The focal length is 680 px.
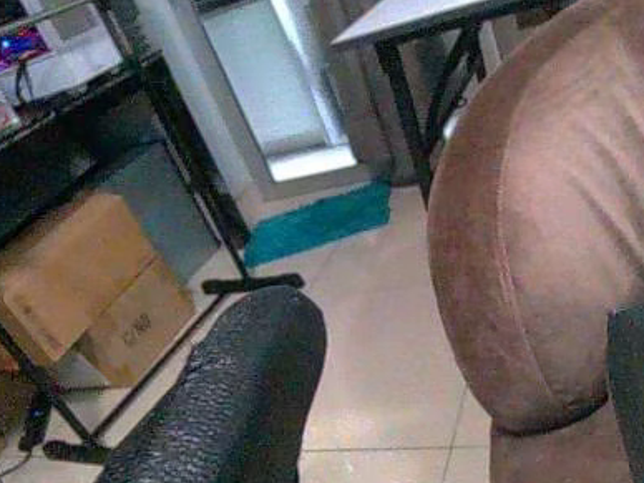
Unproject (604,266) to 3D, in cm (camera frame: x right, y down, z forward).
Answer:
(29.8, 2.6, 67.8)

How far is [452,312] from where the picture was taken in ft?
2.158

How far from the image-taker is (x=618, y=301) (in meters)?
0.683

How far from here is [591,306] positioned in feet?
2.157

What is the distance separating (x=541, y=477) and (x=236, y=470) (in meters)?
0.656

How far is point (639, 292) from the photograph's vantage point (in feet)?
2.298

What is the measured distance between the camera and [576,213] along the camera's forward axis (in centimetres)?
66.9

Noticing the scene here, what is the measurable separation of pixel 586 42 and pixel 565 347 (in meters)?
0.347

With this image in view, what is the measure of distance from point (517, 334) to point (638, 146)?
0.261 m

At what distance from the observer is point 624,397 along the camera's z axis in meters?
0.092

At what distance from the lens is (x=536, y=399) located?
2.149ft

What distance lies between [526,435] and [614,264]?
0.208 m

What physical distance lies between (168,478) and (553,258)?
0.628 metres

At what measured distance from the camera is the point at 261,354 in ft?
0.255

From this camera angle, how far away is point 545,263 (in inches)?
25.06

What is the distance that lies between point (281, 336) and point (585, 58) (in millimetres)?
738

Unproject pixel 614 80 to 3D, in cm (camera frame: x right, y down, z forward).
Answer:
(32.1, -17.7, 71.3)

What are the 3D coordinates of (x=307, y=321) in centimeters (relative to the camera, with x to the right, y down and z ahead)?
(-0.2, 1.1, 9.5)
